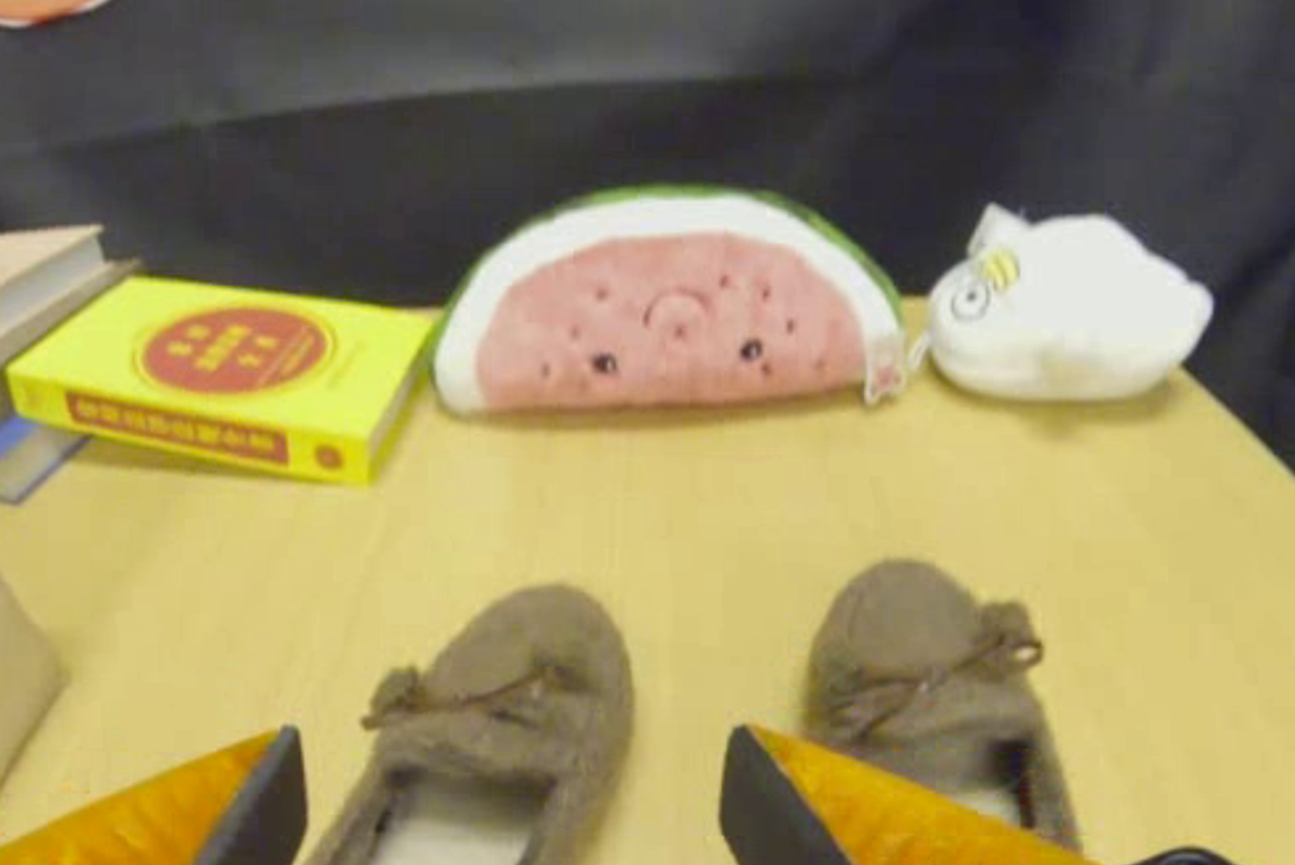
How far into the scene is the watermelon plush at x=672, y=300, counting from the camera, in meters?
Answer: I'd estimate 0.501 m.
